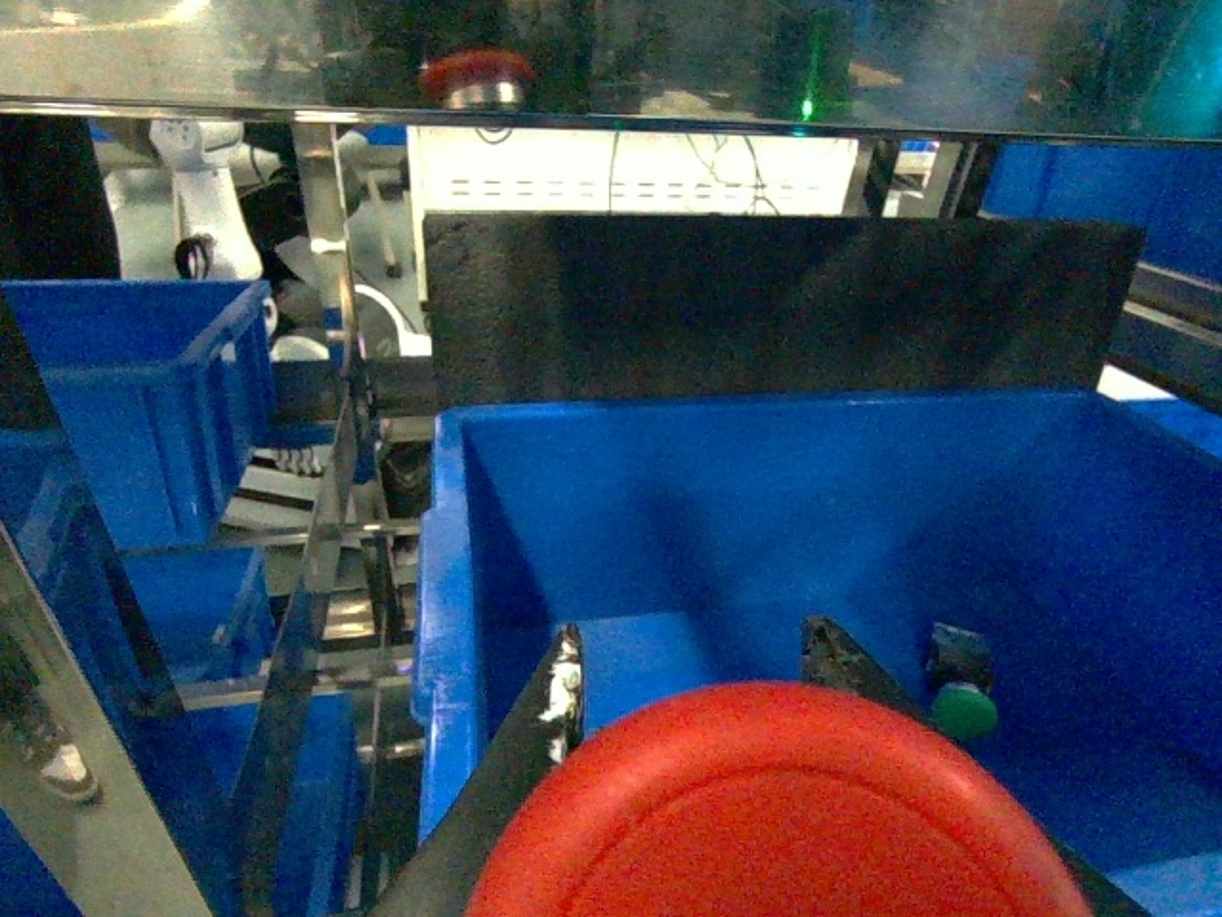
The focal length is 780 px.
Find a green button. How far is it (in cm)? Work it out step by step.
Position in the image: (961, 692)
Edge pixels: (934, 697), (994, 727)
Size in pixels = sqrt((994 - 934)^2 + (727 - 697)^2) = 67 px
True size: about 3.9 cm
Distance from the camera = focal length * true size / size in pixels = 780 * 3.9 / 67 = 45.4 cm
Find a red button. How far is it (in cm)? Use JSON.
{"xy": [772, 810], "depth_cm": 5.9}
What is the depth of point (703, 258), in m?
0.467
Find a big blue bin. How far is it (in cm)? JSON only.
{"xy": [445, 572], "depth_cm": 32.9}
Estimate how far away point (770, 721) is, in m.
0.063
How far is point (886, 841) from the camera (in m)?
0.067
